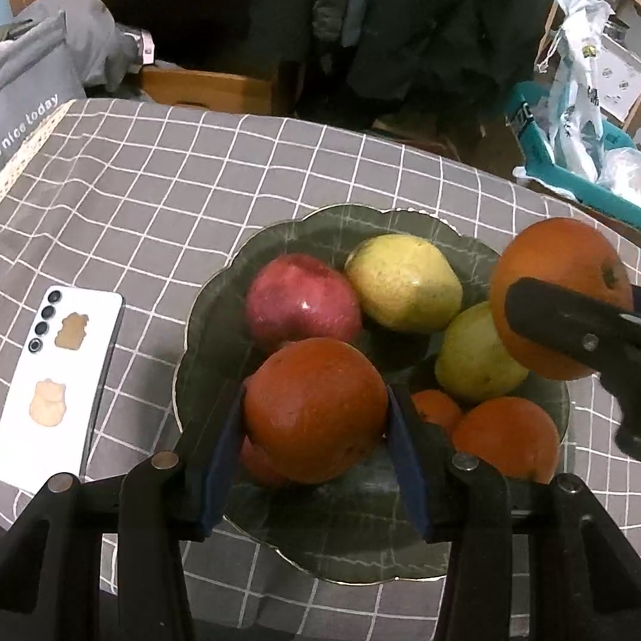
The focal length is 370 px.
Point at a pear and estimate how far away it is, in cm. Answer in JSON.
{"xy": [406, 284], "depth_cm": 21.3}
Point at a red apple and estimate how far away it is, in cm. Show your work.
Location: (296, 298)
Edge pixels: (246, 306), (356, 294)
Size in the image = sqrt((356 - 246)^2 + (306 - 294)^2) = 111 px
True size: about 6.4 cm
Distance from the camera = focal length * true size / size in the image = 370 * 6.4 / 111 = 21.3 cm
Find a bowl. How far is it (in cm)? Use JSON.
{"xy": [343, 530], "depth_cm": 18.6}
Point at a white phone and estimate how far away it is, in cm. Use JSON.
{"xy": [51, 403], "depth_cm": 19.1}
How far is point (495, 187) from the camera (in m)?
0.323
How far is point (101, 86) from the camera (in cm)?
53.9
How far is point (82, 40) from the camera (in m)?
0.426
